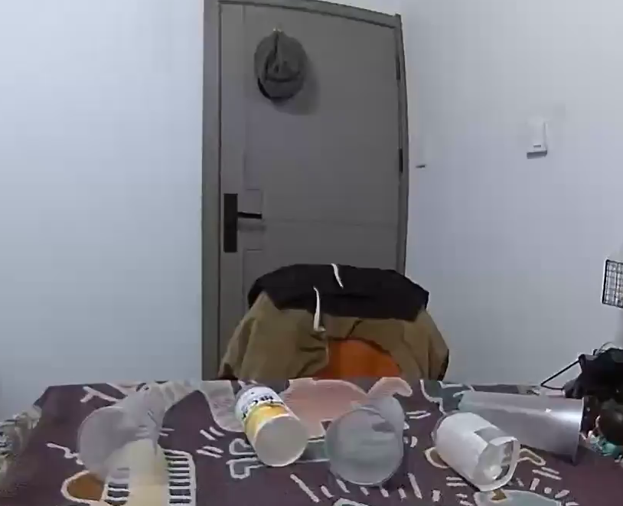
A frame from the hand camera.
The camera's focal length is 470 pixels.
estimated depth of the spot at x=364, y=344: 1289 millimeters
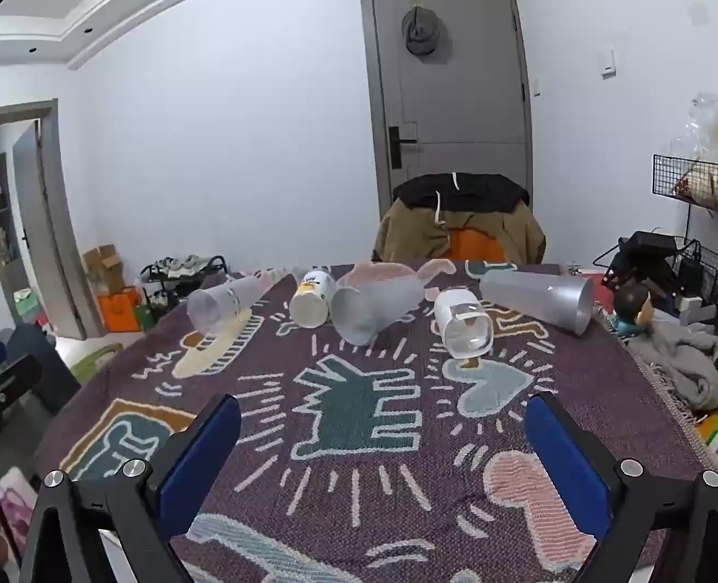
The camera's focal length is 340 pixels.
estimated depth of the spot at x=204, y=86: 1638 millimeters
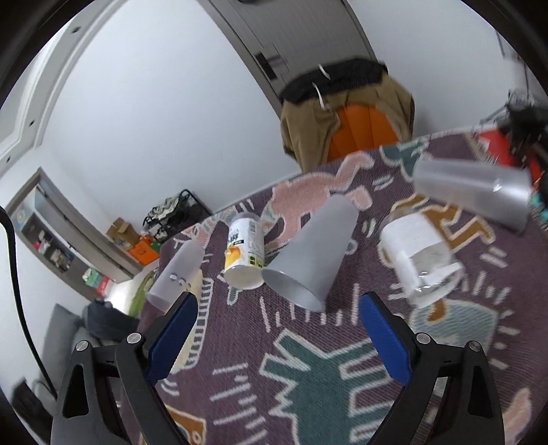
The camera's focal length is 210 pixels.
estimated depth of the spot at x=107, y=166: 1504 millimeters
